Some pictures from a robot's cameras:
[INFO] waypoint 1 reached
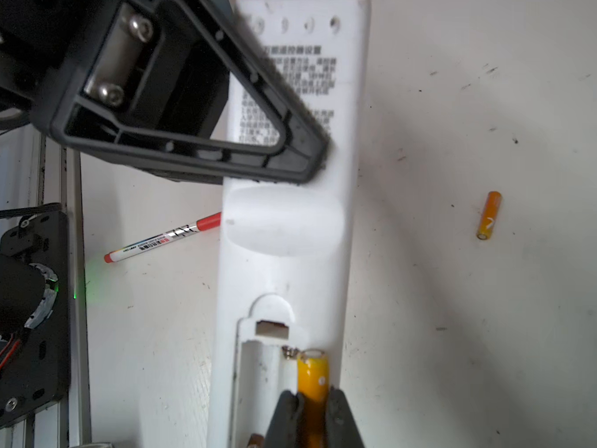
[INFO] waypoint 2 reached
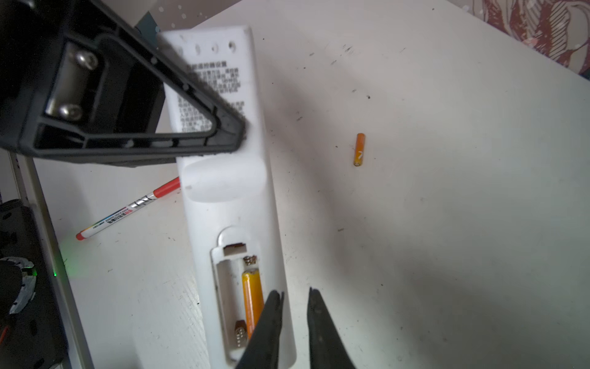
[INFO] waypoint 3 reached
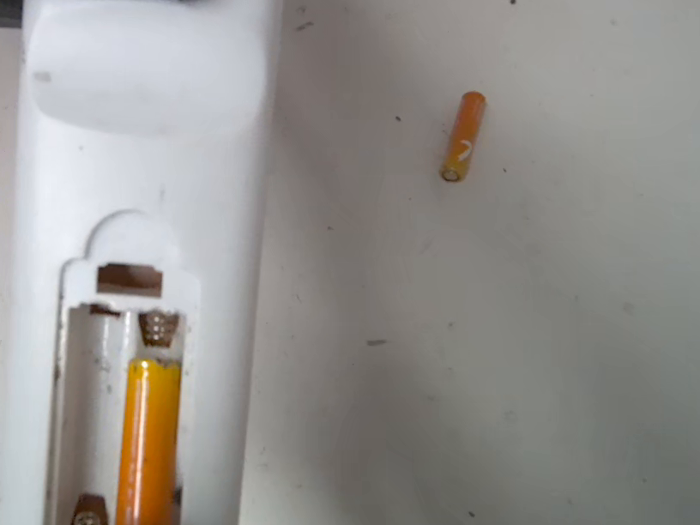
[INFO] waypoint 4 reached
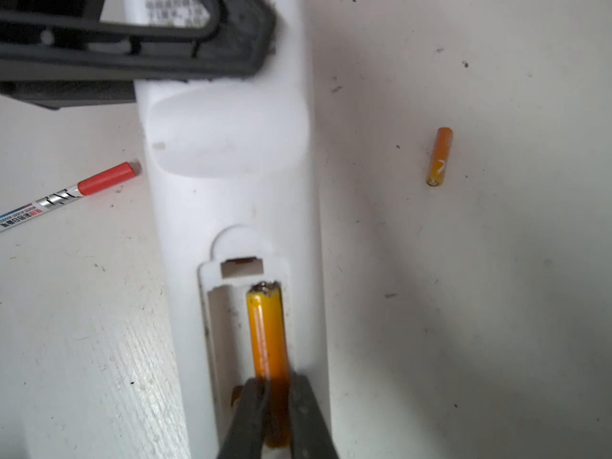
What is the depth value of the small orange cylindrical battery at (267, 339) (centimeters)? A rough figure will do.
9 cm.

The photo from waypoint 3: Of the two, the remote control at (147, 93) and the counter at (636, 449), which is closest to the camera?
The remote control.

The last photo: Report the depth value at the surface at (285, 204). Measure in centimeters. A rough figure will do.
9 cm.

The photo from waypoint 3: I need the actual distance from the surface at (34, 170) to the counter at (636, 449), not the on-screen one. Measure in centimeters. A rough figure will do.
25 cm.

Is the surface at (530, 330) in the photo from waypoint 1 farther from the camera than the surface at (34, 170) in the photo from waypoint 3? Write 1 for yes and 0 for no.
1

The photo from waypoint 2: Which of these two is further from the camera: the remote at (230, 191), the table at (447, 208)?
The table.

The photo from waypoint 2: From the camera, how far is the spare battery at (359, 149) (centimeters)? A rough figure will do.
27 cm.

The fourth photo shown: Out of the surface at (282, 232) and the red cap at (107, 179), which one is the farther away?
The red cap at (107, 179).

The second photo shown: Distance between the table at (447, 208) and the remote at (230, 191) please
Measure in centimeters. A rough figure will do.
26 cm.

